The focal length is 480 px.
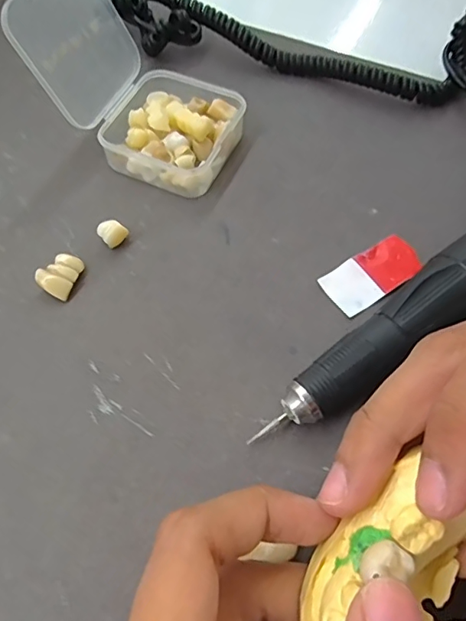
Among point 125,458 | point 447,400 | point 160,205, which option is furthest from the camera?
point 160,205

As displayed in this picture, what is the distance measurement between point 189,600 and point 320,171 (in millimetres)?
188

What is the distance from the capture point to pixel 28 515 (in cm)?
15.5

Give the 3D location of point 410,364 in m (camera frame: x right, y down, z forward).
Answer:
(0.045, 0.014, 0.127)

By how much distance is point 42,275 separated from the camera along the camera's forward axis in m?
0.189

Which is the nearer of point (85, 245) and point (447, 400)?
point (447, 400)

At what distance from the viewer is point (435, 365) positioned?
12.1 centimetres

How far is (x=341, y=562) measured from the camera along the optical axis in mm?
121

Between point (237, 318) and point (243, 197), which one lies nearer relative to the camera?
point (237, 318)

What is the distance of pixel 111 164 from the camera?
228 millimetres

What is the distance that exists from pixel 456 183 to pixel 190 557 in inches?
7.83

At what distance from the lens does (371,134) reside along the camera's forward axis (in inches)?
9.48

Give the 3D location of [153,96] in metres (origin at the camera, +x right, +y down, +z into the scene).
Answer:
(-0.039, -0.105, 0.236)

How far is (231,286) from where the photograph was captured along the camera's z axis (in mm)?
198

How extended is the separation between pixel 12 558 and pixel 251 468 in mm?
80

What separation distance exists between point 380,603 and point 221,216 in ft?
0.514

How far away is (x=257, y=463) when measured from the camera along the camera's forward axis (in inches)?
6.40

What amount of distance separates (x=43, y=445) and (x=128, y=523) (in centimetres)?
4.0

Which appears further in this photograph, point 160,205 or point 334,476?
point 160,205

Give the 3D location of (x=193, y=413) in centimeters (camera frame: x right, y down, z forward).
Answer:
(-1.4, 3.6, 17.0)

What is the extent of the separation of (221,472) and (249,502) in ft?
0.147

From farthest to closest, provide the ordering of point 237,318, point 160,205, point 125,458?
point 160,205
point 237,318
point 125,458

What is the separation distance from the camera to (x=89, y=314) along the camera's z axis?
0.190 metres
